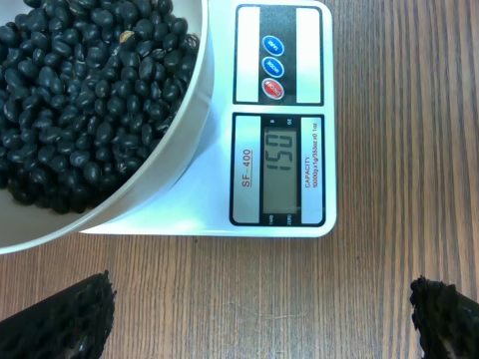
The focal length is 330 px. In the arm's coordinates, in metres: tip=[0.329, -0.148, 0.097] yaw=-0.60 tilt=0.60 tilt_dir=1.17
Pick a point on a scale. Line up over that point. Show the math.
Scale: pixel (253, 189)
Going straight down, the gripper lands at: (292, 258)
Error right in the image ≈ -0.021 m
Error up in the image ≈ 0.040 m
Image right, in the arm's axes = (cos(yaw), sin(yaw)) = (cos(-0.60), sin(-0.60)) = (0.825, -0.565)
Image up, in the arm's axes = (-sin(yaw), cos(yaw)) = (0.565, 0.825)
Move = error right * image right + error up * image up = -0.021 * (0.825, -0.565) + 0.040 * (0.565, 0.825) = (0.005, 0.045) m
New position = tip + move = (0.329, -0.148) + (0.005, 0.045) = (0.334, -0.103) m
Length of the move = sqrt(0.005^2 + 0.045^2) = 0.045 m
Lined up already (within 0.02 m)? 0.045 >= 0.02, so no
